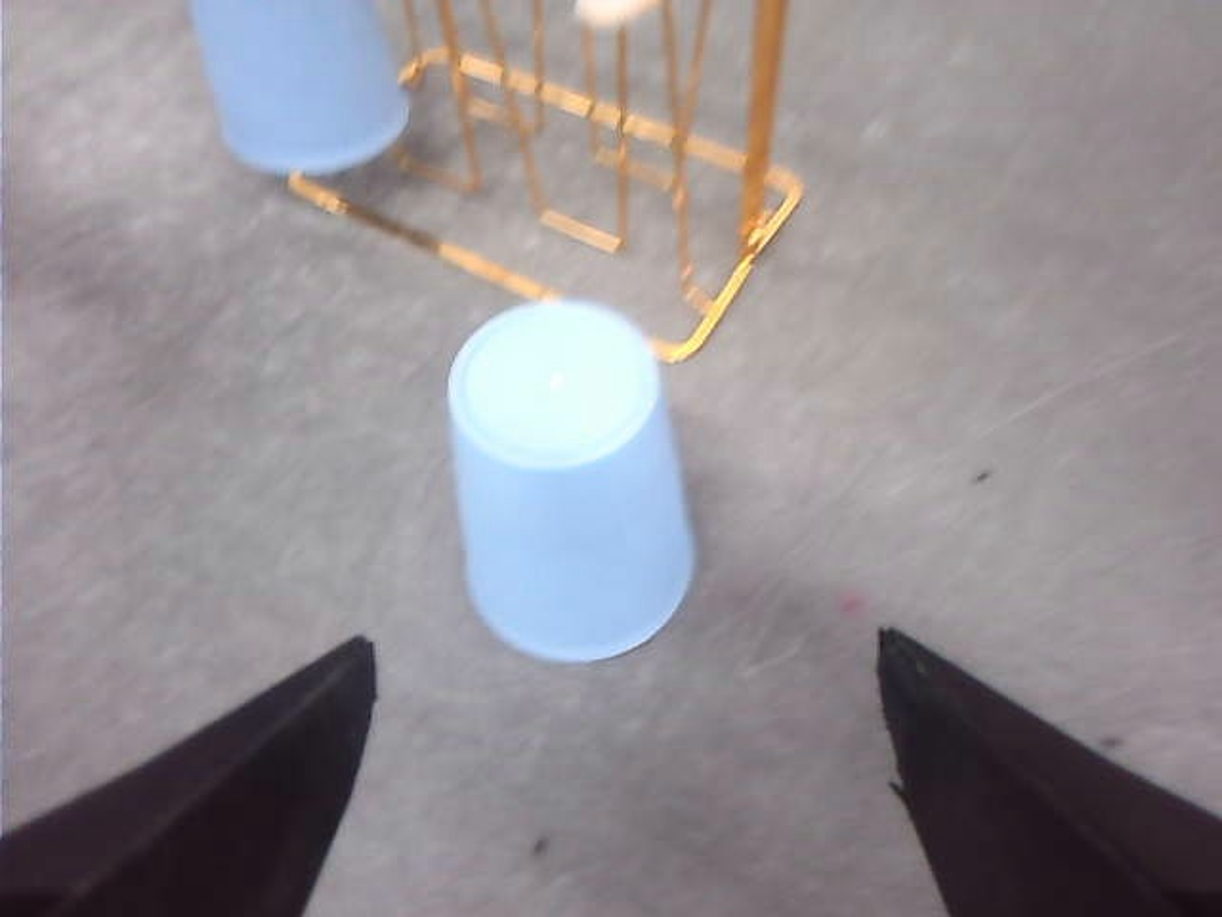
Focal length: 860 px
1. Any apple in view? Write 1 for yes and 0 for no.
0
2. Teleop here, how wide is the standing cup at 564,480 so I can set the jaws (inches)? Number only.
2.6
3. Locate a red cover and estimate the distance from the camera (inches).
Not in the image.
